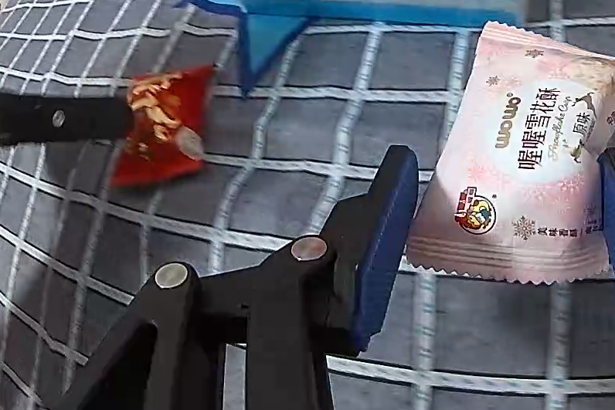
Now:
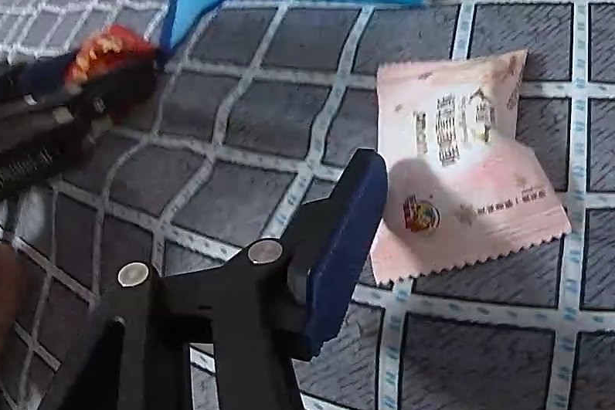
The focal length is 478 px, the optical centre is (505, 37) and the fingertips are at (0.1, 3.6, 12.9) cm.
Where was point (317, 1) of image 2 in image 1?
[408, 26]
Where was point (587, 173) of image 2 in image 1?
out of view
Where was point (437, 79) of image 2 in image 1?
[559, 92]
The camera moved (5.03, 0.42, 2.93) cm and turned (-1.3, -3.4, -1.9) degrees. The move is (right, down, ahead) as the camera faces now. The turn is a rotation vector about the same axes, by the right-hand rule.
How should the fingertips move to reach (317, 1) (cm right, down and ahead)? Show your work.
Same point in image 1: (408, 26)
Lens distortion: too large to triangulate
Depth: about 19.5 cm
Right of the camera: about -8.1 cm
Down from the camera: about -1.5 cm
From the fingertips = (right, down, depth) - fingertips = (-8.1, -1.5, 19.5) - (0.1, 3.6, 12.9) = (-8.2, -5.1, 6.6) cm
Between the fingers? no
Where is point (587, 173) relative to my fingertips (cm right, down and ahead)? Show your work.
Same point in image 1: out of view, so can't triangulate
Depth: about 13.4 cm
Right of the camera: about 2.4 cm
Down from the camera: about 4.0 cm
From the fingertips = (right, down, depth) - fingertips = (2.4, 4.0, 13.4) - (0.1, 3.6, 12.9) = (2.3, 0.4, 0.5) cm
Between the fingers? maybe
